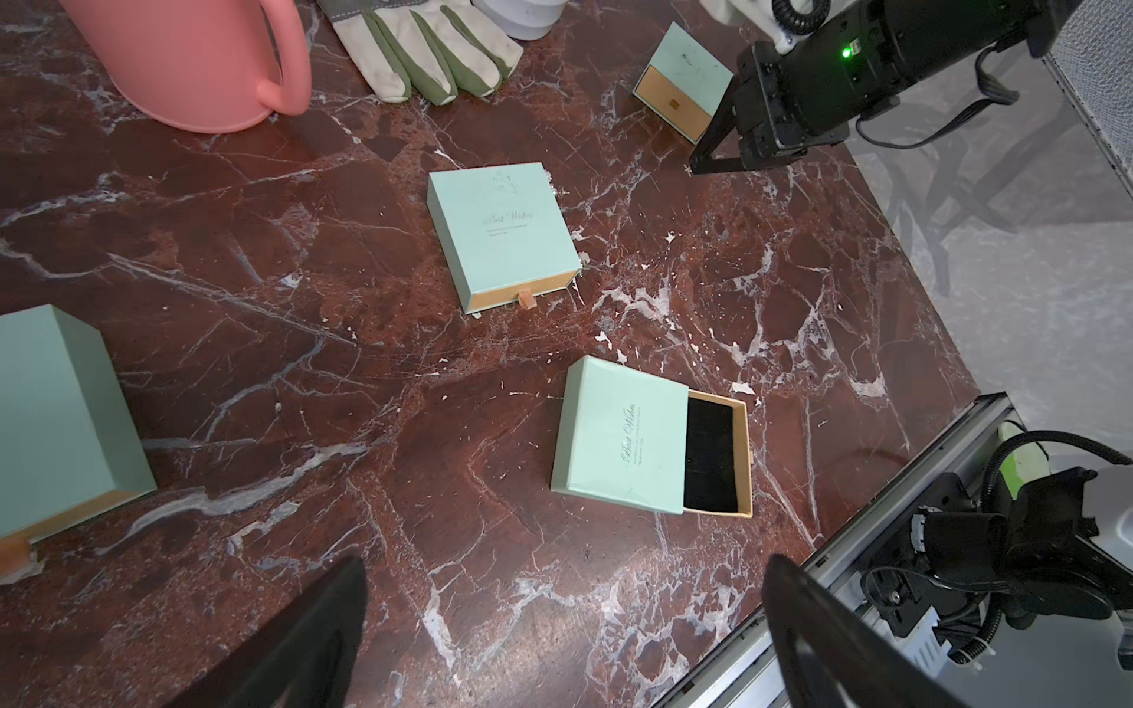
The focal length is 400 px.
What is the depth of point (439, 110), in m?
0.35
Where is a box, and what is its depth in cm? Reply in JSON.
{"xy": [651, 448], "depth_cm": 29.0}
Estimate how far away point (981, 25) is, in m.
0.19
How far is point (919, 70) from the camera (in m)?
0.22
